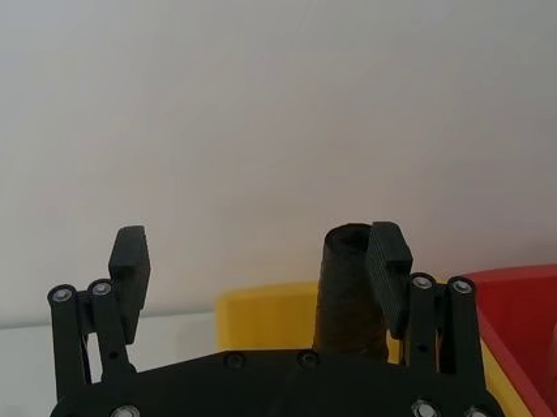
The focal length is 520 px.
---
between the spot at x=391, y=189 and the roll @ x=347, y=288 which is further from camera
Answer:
The spot at x=391, y=189 is more distant.
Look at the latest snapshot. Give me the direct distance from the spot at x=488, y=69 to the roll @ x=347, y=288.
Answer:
Approximately 22.9 cm.
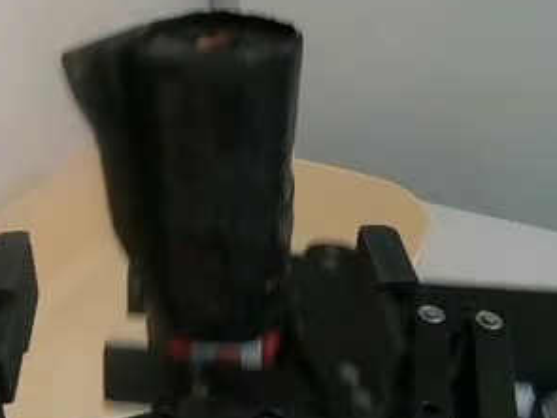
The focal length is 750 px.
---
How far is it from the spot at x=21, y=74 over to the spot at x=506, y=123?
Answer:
~41.5 cm
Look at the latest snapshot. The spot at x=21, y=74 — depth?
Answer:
Looks like 50.7 cm.
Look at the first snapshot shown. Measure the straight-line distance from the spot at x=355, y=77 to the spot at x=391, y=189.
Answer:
Somewhere around 10.3 cm.
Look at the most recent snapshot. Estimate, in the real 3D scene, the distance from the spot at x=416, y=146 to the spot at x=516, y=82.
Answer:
Approximately 10.7 cm.
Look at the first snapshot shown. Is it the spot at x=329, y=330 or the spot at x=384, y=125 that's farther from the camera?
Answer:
The spot at x=384, y=125 lies farther out.
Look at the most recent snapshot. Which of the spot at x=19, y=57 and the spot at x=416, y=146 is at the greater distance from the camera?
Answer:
The spot at x=416, y=146, I'd say.
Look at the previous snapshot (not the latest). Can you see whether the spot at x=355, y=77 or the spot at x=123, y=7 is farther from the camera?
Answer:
The spot at x=355, y=77, I'd say.
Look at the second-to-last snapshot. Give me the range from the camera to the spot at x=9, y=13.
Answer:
About 31.6 cm.
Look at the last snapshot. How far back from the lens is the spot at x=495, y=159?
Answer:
The spot at x=495, y=159 sits about 69.9 cm away.
